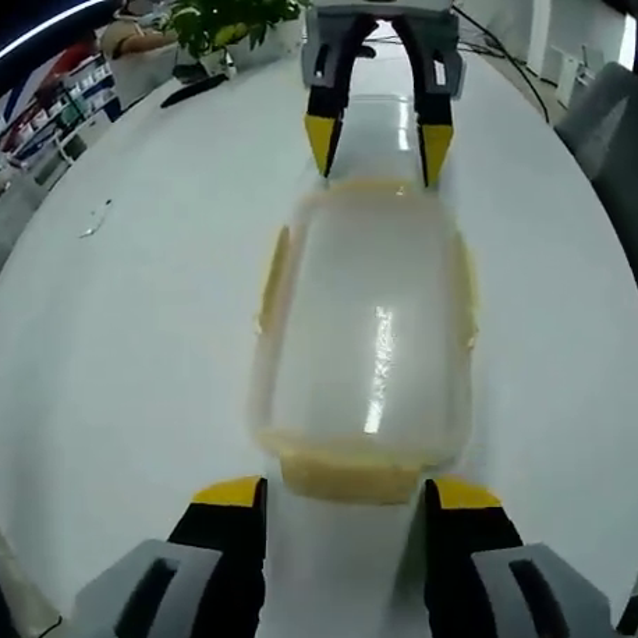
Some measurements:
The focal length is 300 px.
- grip width for the food container located at (x=360, y=400): 118 mm.
